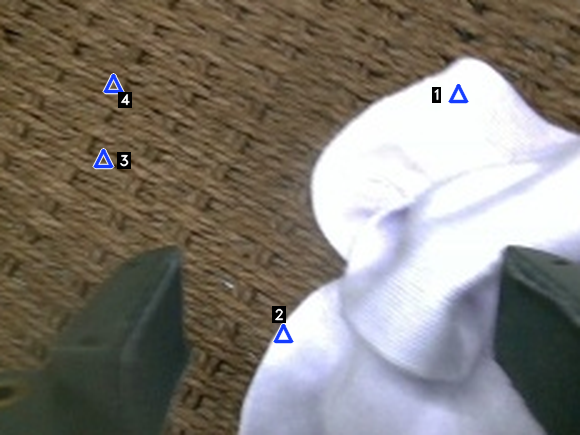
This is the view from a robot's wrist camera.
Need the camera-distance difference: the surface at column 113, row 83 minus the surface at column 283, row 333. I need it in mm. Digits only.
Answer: 33
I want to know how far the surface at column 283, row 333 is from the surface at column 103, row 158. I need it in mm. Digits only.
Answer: 88
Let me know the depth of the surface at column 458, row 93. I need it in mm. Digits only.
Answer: 172
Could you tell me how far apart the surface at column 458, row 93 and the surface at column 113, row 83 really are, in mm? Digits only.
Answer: 118
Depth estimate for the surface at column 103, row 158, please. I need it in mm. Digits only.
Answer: 190
